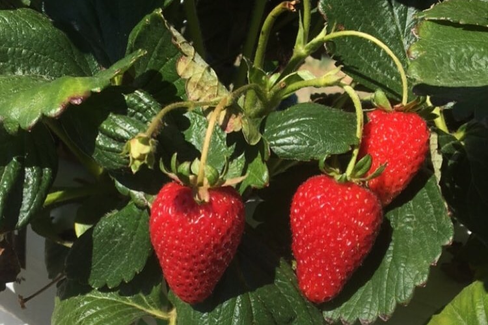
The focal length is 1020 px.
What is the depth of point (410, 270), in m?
0.411
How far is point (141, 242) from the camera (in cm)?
41.7
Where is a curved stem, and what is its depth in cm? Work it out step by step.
Pixel: (326, 37)
Edge pixels: (295, 49), (402, 66)
Apparent span = √((402 − 295)² + (66 − 49)²) = 108 px
Physical span ≈ 4.3 cm
Distance from the camera = focal length × physical span / apparent span = 1020 × 4.3 / 108 = 40.6 cm
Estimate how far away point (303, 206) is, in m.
0.392
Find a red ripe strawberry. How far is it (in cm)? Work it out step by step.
Pixel: (330, 234)
Edge pixels: (316, 301), (342, 183)
Apparent span = √((342 − 316)² + (301 − 183)²) = 121 px
Physical span ≈ 4.7 cm
Distance from the camera = focal length × physical span / apparent span = 1020 × 4.7 / 121 = 39.6 cm
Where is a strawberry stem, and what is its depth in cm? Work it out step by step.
Pixel: (358, 127)
Edge pixels: (348, 178), (352, 87)
Apparent span = √((352 − 348)² + (178 − 87)²) = 91 px
Physical span ≈ 3.5 cm
Distance from the camera = focal length × physical span / apparent span = 1020 × 3.5 / 91 = 39.2 cm
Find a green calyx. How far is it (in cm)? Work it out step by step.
Pixel: (192, 174)
Edge pixels: (159, 167), (241, 181)
Apparent span = √((241 − 159)² + (181 − 167)²) = 83 px
Physical span ≈ 3.0 cm
Distance from the camera = focal length × physical span / apparent span = 1020 × 3.0 / 83 = 36.9 cm
